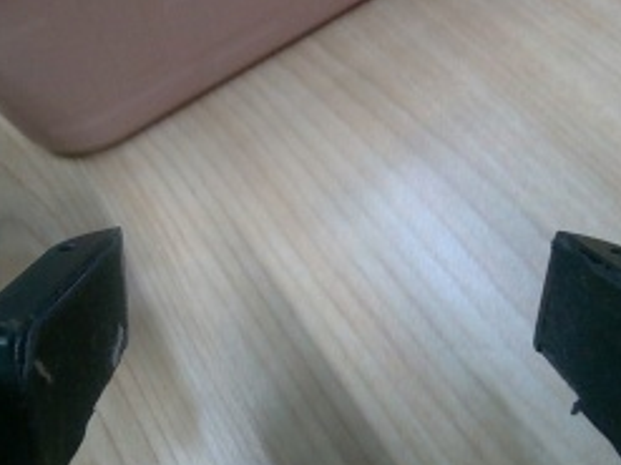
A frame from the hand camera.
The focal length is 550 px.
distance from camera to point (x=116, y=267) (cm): 8.1
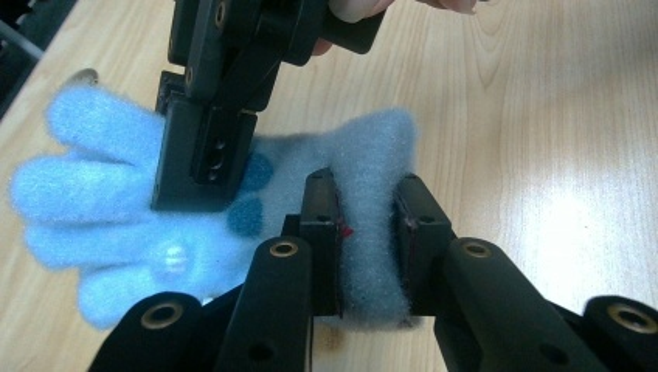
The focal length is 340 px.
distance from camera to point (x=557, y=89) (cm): 21.4
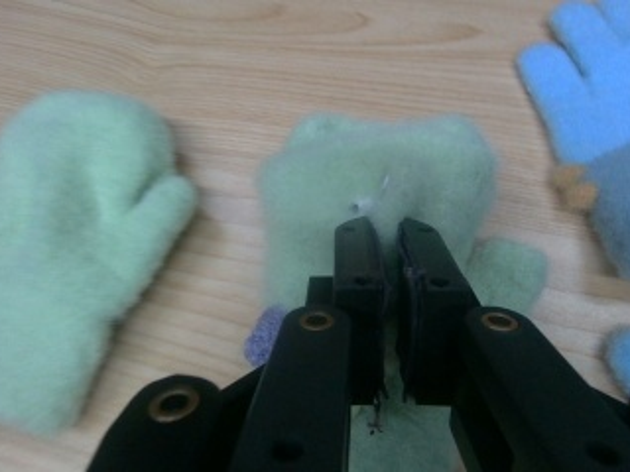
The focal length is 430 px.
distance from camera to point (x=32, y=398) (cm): 12.6
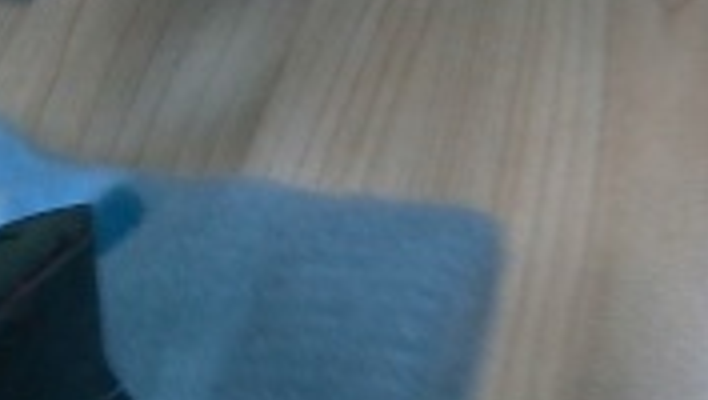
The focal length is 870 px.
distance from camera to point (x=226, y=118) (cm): 17.5
